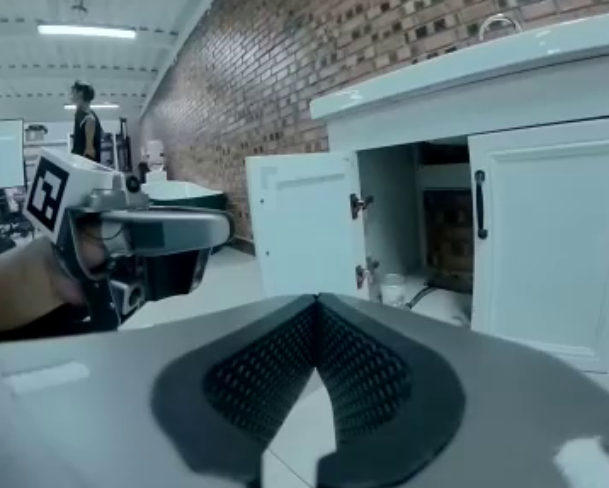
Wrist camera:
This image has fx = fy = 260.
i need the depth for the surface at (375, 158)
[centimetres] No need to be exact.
73

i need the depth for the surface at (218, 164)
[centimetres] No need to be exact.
227

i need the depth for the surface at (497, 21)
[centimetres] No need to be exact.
49

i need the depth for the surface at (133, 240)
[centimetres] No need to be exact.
18

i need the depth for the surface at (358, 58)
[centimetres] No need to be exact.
93

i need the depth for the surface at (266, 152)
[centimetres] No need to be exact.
165

